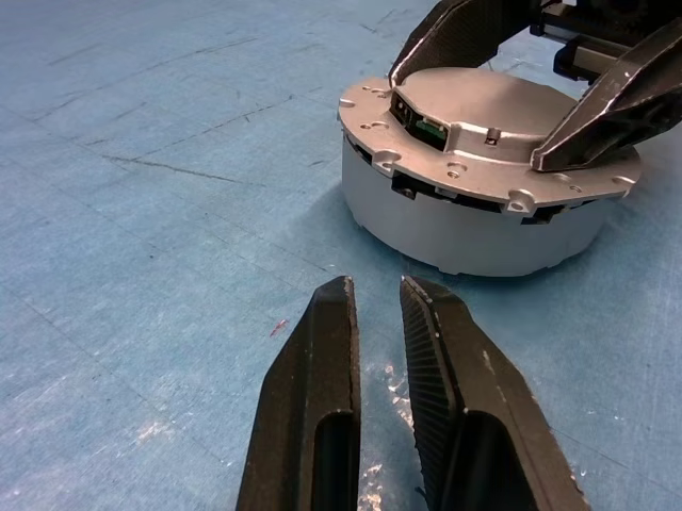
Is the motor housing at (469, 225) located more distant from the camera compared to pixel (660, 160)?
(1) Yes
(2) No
(2) No
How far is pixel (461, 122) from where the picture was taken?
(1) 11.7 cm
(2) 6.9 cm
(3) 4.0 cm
(1) 11.7 cm
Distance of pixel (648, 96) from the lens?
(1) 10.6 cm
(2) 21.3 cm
(1) 10.6 cm
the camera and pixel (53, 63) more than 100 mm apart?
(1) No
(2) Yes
(2) Yes
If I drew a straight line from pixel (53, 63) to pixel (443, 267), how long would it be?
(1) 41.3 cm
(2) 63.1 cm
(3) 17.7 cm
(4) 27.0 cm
(4) 27.0 cm
